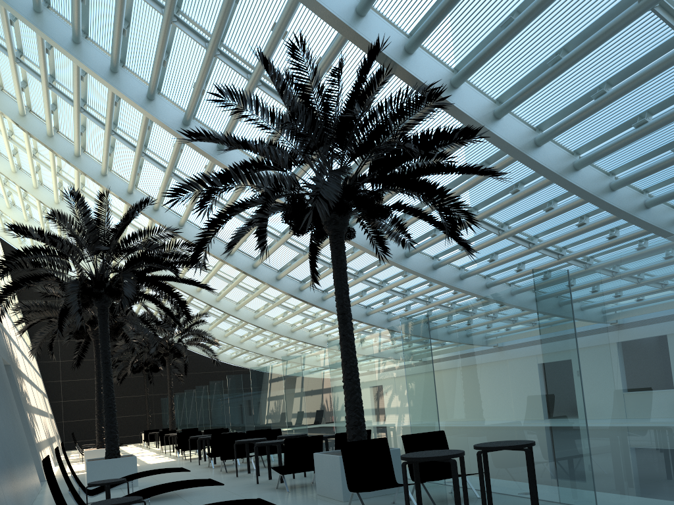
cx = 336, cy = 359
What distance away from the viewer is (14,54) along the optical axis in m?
15.2

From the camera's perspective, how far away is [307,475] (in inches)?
454

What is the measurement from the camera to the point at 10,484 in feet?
29.2

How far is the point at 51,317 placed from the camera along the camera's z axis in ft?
58.8

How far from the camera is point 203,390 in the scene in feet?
79.9

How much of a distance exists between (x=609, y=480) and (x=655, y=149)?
7111 millimetres

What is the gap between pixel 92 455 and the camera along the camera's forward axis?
17530 mm

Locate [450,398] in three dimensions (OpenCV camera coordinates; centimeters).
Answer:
(169, 58, 855)

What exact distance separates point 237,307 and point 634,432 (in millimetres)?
21907

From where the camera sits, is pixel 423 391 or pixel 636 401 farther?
pixel 423 391

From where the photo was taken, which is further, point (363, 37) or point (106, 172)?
point (106, 172)

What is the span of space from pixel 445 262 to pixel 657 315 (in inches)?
424

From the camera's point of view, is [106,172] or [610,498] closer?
[610,498]

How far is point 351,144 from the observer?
8480 millimetres

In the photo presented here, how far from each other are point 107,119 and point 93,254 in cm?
528

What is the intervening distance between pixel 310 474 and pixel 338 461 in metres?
3.71

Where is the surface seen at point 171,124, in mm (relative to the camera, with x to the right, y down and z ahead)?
(-3990, -5660, 13832)

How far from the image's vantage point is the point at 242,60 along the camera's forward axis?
11.6 metres

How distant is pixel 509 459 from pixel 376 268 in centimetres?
1107

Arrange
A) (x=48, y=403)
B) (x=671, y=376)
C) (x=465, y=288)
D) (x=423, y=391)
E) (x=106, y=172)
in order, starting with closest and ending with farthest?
(x=671, y=376) < (x=423, y=391) < (x=465, y=288) < (x=106, y=172) < (x=48, y=403)

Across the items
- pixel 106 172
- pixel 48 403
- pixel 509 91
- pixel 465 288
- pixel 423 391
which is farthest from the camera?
pixel 48 403

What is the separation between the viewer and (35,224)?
29029mm

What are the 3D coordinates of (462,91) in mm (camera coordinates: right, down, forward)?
(2131, -4549, 9751)
